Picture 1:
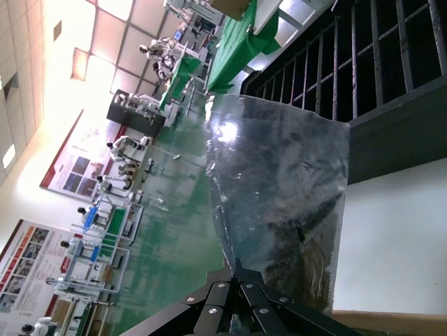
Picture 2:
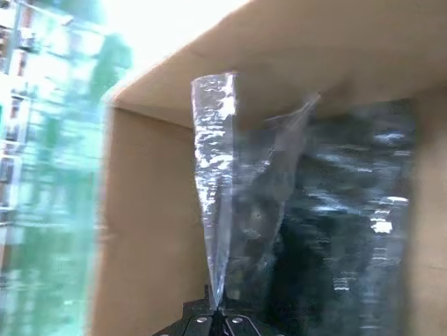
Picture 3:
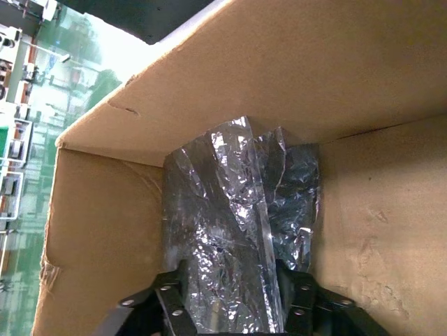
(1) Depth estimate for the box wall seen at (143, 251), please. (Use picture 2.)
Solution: around 0.28 m
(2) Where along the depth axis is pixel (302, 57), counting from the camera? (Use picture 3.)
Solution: around 0.12 m
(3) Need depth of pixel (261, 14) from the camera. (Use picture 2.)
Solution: around 0.17 m
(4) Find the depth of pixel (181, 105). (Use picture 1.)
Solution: around 6.21 m
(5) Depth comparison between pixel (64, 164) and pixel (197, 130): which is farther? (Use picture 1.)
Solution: pixel (64, 164)
